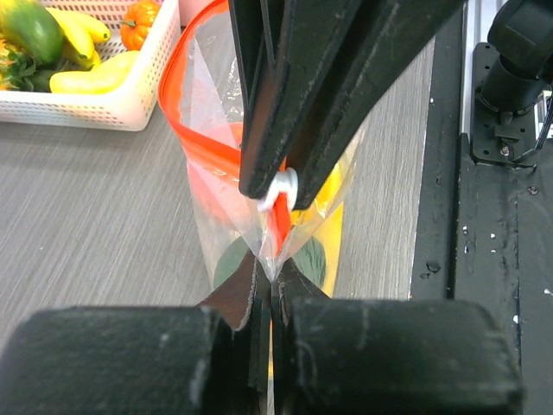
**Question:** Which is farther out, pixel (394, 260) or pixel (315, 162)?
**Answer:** pixel (394, 260)

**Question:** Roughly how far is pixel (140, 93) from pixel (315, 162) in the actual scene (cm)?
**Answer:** approximately 39.2 centimetres

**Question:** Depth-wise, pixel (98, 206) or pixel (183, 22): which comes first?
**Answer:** pixel (98, 206)

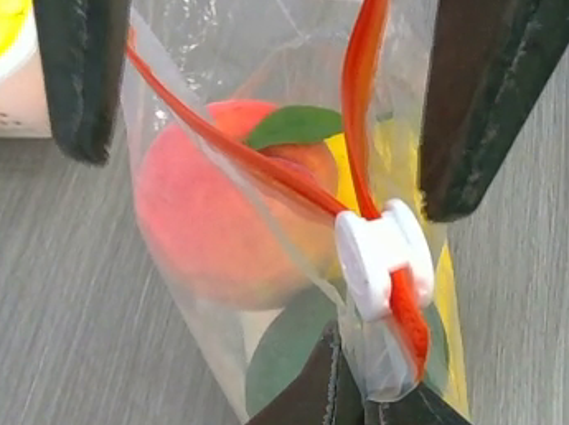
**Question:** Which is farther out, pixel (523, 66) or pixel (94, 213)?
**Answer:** pixel (94, 213)

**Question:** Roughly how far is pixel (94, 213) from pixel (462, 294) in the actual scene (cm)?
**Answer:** approximately 24.8 centimetres

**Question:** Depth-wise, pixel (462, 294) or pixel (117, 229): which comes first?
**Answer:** pixel (462, 294)

